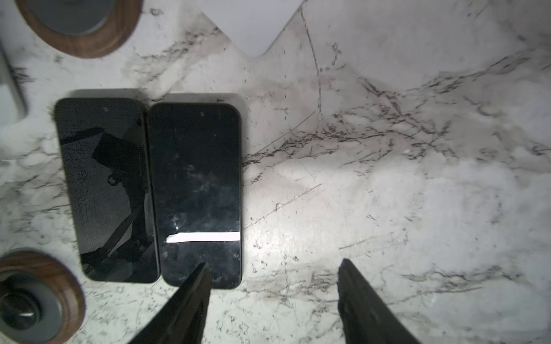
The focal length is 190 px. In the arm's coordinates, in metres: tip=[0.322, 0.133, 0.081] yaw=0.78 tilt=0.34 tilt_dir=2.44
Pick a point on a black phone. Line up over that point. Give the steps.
Black phone: at (194, 133)
Going straight down, the gripper lands at: (268, 216)
Gap right in the picture ≈ -0.056 m
Gap up in the picture ≈ 0.066 m
Picture right, in the arm's axes = (cos(yaw), sin(yaw)) = (cos(0.78), sin(0.78)) = (0.711, 0.703)
Picture up, in the arm's axes = (-sin(yaw), cos(yaw)) = (-0.703, 0.711)
Move = gap right × picture right + gap up × picture up = -0.056 × (0.711, 0.703) + 0.066 × (-0.703, 0.711) = (-0.086, 0.008) m
Goal = tip + move = (0.322, 0.133) + (-0.086, 0.008) = (0.236, 0.141) m
Length of the move = √((-0.086)² + 0.008²) = 0.086 m
Lined up before moving (within 0.02 m)? 0.086 ≥ 0.02, so no
